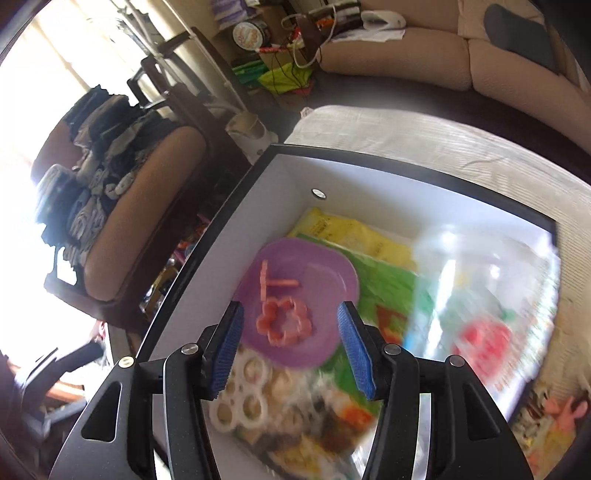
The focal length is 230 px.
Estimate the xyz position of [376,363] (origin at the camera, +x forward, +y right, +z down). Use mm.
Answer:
(69, 30, 42)

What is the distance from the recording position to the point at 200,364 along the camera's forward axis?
0.229ft

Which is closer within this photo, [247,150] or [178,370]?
[178,370]

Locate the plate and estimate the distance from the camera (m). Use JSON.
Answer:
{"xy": [325, 266], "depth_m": 0.217}

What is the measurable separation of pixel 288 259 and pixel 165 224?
63.5 centimetres

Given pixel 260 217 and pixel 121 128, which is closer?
pixel 260 217

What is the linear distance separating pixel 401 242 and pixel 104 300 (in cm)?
85.5

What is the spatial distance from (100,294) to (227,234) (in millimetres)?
697

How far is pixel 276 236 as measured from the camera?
10.65 inches

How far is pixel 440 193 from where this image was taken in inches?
5.53

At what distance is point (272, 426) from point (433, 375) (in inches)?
7.89

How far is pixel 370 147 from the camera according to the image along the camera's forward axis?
30.6 centimetres

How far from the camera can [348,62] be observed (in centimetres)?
61.4

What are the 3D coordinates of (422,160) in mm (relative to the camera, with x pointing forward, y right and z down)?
(261, 182, -117)

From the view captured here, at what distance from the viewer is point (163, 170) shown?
62.5 cm

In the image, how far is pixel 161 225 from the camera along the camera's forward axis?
0.68 meters

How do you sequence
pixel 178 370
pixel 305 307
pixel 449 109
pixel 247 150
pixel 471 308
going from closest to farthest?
pixel 178 370
pixel 471 308
pixel 305 307
pixel 449 109
pixel 247 150

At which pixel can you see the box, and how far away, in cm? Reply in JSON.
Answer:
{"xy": [394, 191], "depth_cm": 17.5}

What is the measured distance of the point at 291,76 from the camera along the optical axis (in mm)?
885
